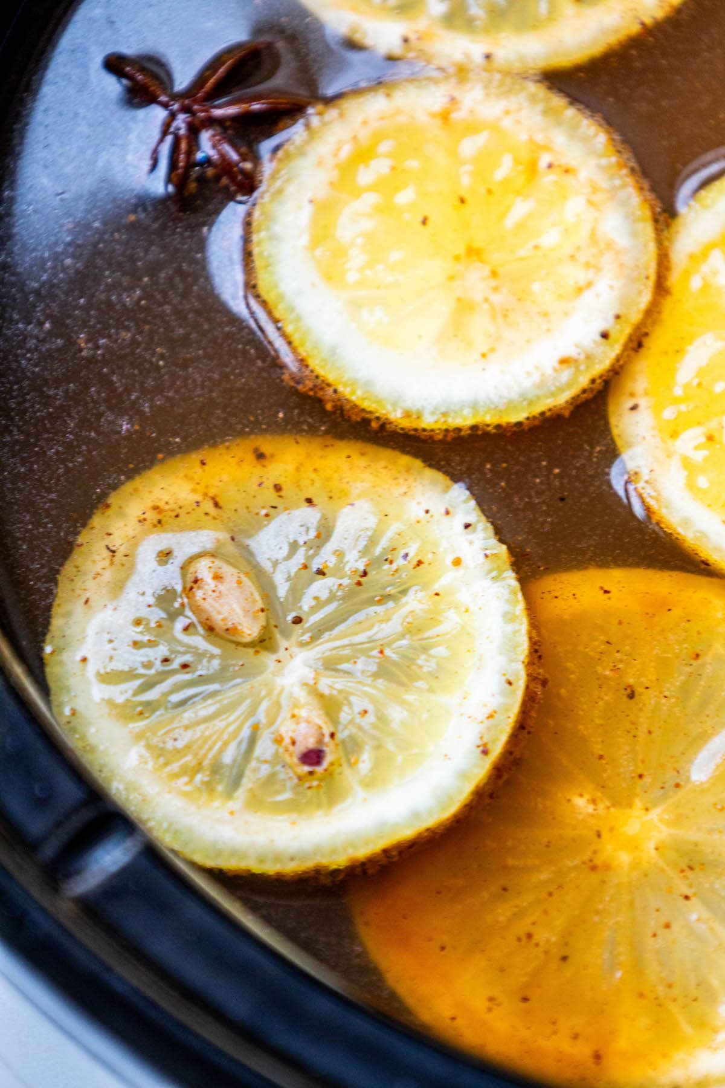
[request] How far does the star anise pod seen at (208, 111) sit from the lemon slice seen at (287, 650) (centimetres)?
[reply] About 6.6 centimetres.
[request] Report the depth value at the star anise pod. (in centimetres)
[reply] About 18.1 centimetres.
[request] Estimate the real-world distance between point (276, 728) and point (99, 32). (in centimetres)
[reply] About 8.9 centimetres.
